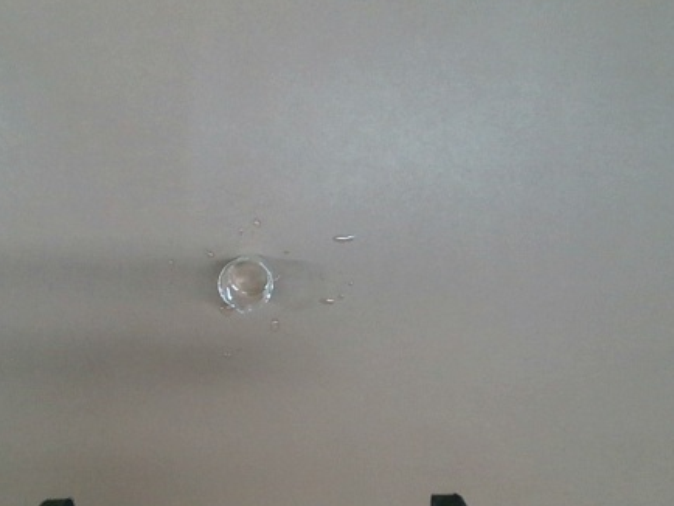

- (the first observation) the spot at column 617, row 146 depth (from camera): 0.632 m
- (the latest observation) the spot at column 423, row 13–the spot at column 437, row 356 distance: 0.347 m
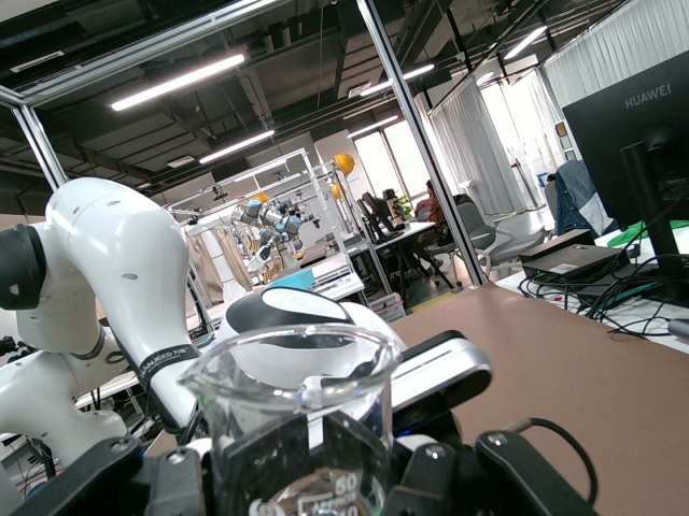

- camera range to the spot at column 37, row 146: 1.328 m
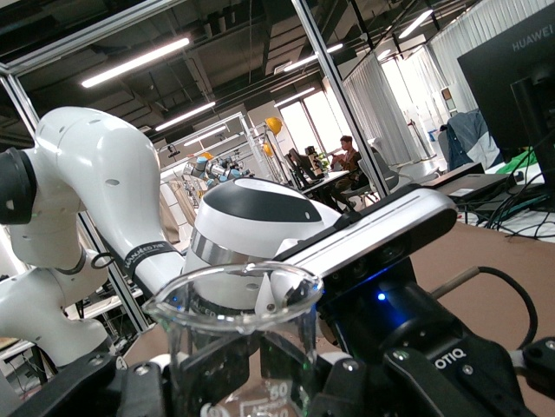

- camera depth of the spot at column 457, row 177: 1.335 m
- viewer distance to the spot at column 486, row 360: 0.180 m
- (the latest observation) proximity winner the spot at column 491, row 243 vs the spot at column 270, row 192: The spot at column 270, row 192
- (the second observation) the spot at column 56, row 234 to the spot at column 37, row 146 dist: 1.132 m
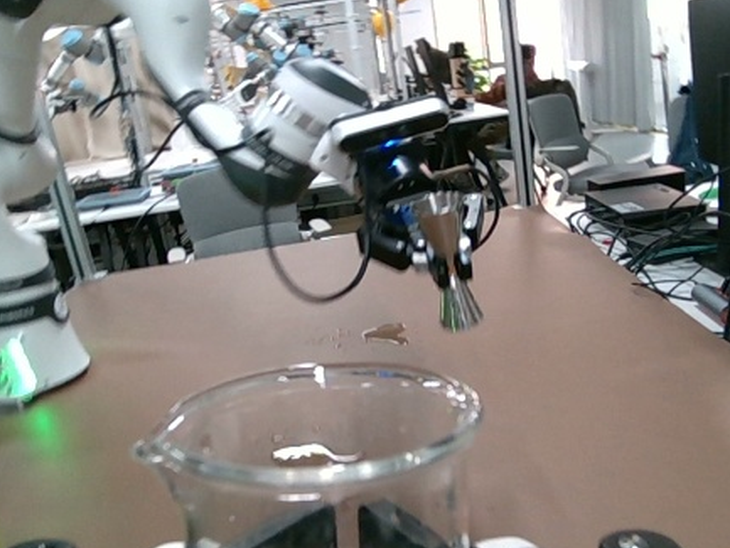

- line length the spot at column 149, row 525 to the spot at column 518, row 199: 1.261 m
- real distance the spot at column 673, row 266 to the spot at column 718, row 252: 0.084 m
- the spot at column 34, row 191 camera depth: 0.976 m
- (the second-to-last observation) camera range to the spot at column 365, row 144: 1.368 m
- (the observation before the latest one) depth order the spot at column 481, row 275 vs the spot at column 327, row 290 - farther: The spot at column 481, row 275
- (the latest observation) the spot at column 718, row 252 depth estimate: 1.082 m
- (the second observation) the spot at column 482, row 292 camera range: 1.371 m
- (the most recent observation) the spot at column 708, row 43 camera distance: 1.151 m
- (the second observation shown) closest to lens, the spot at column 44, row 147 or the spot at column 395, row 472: The spot at column 395, row 472
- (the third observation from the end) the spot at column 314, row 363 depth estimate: 0.135 m
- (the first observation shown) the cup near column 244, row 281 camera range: 0.619 m
